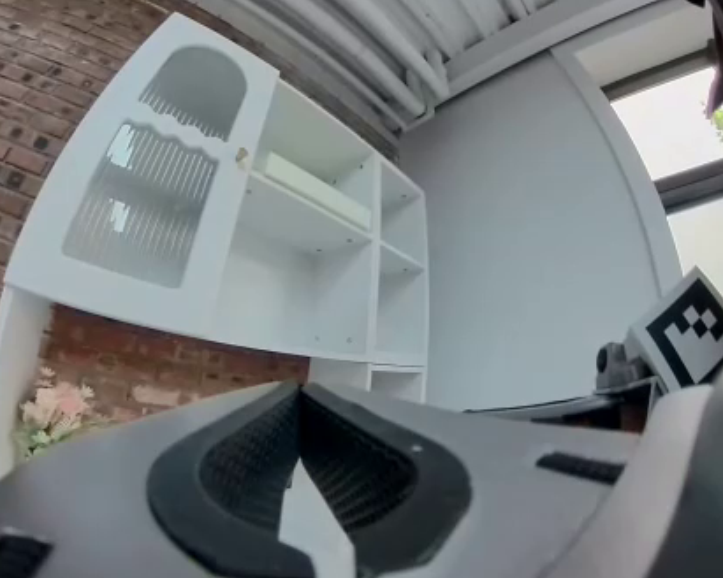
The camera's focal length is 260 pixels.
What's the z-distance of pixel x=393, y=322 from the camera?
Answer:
96.1 cm
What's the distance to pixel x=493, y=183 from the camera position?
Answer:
123.2 cm
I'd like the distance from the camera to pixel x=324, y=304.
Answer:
79.6 cm
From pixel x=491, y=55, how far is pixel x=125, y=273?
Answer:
190.4 cm
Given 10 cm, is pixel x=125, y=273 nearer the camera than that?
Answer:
no
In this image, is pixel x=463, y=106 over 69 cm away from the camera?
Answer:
yes
